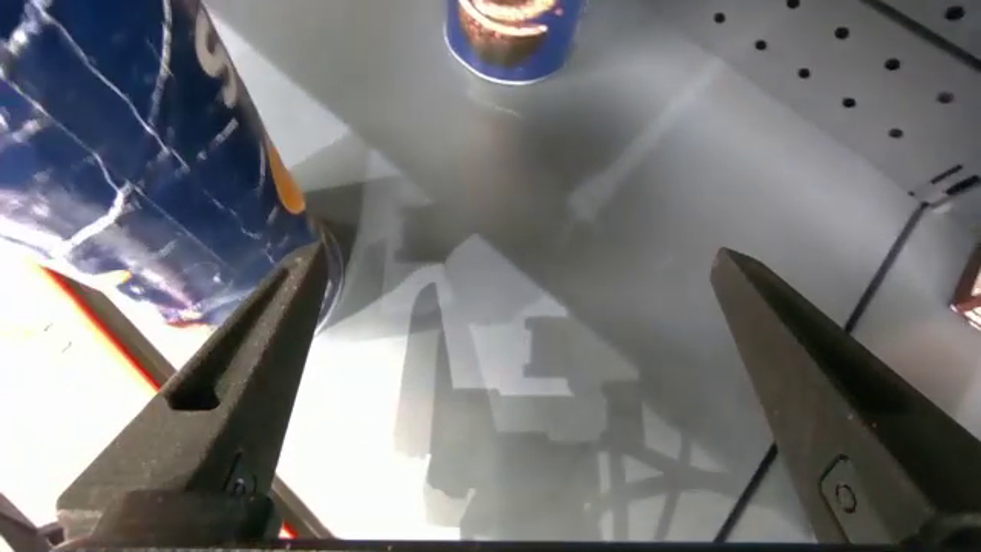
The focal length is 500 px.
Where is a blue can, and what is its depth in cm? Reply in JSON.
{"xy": [509, 36], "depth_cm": 22.8}
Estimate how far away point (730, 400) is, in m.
0.210
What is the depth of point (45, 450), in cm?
18.2
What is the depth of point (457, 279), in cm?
22.2
